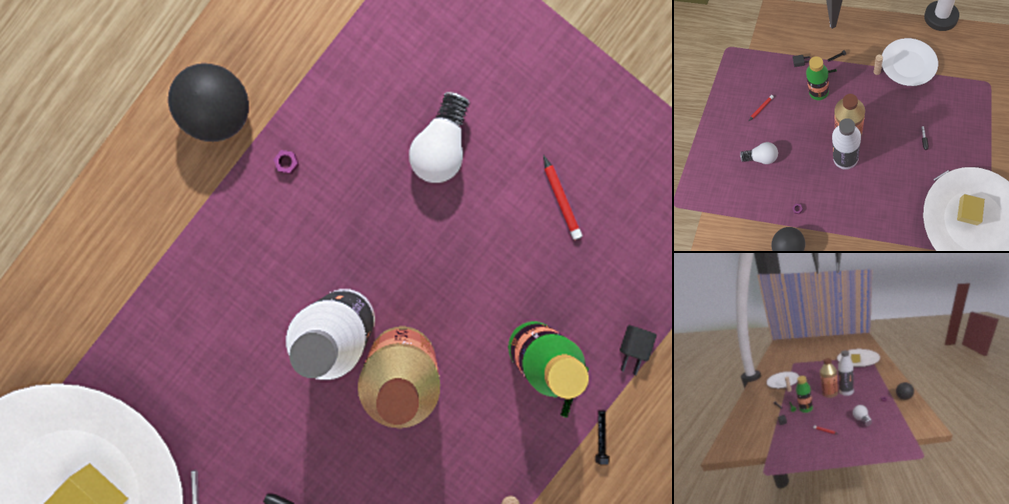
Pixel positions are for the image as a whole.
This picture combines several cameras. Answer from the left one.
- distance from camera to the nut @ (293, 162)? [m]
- The nut @ (293, 162) sits 0.548m from the camera.
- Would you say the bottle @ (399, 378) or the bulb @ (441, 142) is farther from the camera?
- For the bottle @ (399, 378) versus the bulb @ (441, 142), the deeper object is the bulb.
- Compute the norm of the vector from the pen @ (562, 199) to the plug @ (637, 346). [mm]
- Measured point to point, the pen @ (562, 199) and the plug @ (637, 346) are 154mm apart.
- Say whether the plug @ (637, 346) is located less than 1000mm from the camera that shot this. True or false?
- True.
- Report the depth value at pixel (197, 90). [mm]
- Pixel (197, 90) has a depth from the camera of 501mm.
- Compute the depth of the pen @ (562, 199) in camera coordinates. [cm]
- The range from the camera to the pen @ (562, 199) is 51.5cm.
